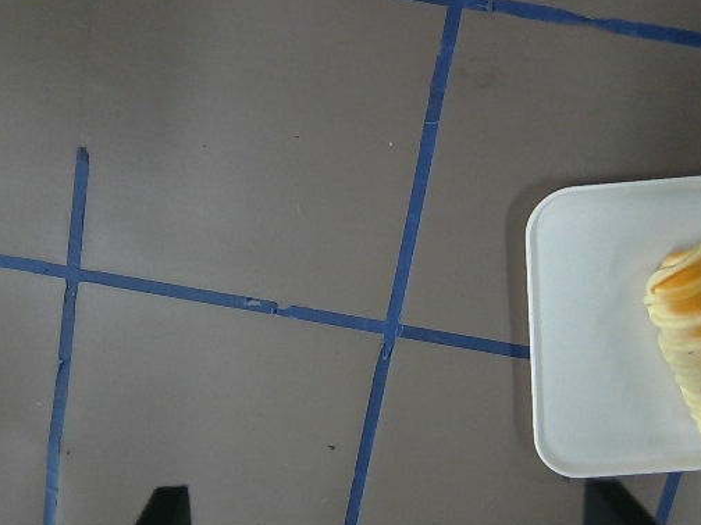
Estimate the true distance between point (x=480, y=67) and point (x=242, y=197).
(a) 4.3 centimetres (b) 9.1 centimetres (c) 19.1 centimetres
(c)
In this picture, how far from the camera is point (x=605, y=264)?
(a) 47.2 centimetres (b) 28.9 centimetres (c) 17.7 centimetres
(a)
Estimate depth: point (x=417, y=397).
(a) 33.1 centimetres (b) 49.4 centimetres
(b)
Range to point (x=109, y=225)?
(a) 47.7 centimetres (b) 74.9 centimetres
(a)
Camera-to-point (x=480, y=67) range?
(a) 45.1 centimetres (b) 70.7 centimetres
(a)
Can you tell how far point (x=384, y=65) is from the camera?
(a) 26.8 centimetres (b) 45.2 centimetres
(b)
